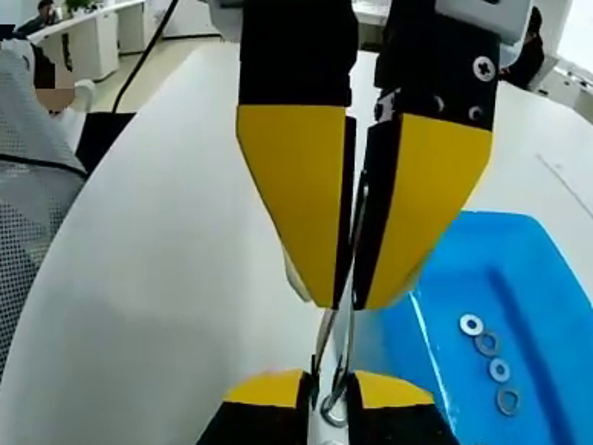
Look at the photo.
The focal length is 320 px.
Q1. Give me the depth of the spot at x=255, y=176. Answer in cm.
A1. Around 6.2 centimeters.

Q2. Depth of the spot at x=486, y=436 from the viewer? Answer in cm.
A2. Around 12.0 centimeters.

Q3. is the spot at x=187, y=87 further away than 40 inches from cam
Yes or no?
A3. No.

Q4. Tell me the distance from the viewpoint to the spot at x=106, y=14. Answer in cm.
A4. Around 233.0 centimeters.

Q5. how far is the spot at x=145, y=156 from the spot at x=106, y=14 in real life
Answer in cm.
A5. Around 339.1 centimeters.

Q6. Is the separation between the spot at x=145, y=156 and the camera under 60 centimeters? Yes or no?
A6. Yes.

